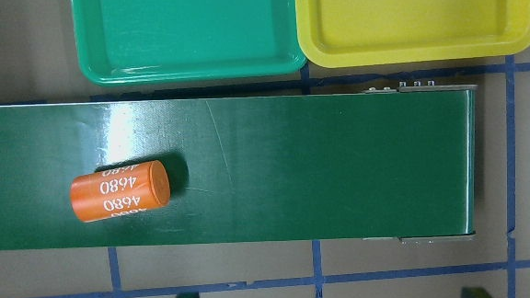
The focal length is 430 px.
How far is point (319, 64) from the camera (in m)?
0.465
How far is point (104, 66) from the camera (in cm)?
48.1
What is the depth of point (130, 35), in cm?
48.5
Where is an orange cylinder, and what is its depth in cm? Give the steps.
Pixel: (125, 190)
Edges: (71, 202), (168, 181)
Apparent span = sqrt((168 - 71)**2 + (202 - 181)**2) = 99 px
True span ~ 9.4 cm
Depth = focal length * true span / apparent span = 430 * 9.4 / 99 = 40.8 cm
